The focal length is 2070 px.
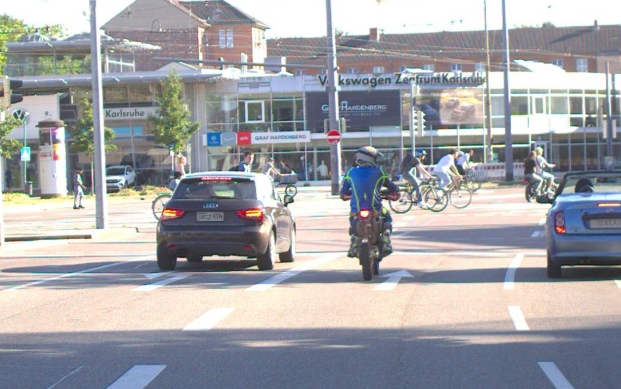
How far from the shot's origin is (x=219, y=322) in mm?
20154

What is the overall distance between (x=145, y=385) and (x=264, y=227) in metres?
15.0

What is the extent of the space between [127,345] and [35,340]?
0.96 m

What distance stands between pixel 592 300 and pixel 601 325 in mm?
3318

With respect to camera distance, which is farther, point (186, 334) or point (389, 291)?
point (389, 291)

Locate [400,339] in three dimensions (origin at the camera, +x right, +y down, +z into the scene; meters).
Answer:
(0.80, 1.27, 18.41)

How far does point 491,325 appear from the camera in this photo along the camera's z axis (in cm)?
1978

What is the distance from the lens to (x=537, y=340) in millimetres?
18263

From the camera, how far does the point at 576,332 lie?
18.9 metres

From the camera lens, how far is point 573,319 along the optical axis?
20.3 metres

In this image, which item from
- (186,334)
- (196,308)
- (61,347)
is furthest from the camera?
(196,308)

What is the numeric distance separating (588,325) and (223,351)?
417 cm

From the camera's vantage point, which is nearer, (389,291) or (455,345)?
(455,345)

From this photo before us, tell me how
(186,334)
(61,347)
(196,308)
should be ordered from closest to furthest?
1. (61,347)
2. (186,334)
3. (196,308)

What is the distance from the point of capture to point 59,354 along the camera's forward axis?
55.5ft

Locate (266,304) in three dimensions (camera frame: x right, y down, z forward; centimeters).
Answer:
(-48, 119, 2279)

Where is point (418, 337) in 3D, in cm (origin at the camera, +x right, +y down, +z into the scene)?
(97, 127, 1865)

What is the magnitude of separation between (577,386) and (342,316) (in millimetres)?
6494

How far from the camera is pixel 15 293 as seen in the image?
24.1 m

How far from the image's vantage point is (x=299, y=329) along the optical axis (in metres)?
19.4

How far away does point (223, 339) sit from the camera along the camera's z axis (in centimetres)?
1837

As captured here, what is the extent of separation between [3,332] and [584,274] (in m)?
11.5
